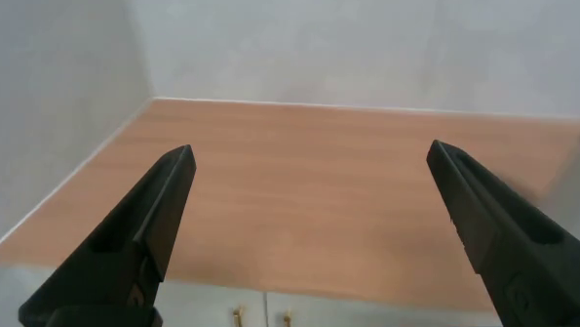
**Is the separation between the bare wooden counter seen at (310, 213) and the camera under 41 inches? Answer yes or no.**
Yes

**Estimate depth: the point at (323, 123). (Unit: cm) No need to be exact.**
The depth is 84 centimetres.

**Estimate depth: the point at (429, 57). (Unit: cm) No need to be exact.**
About 82 centimetres.

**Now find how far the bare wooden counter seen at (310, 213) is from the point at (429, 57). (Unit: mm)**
roughly 555 millimetres

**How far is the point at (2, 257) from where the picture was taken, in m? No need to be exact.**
The camera is 0.48 metres from the point at (2, 257).

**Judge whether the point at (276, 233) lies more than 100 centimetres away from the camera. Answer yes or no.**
No

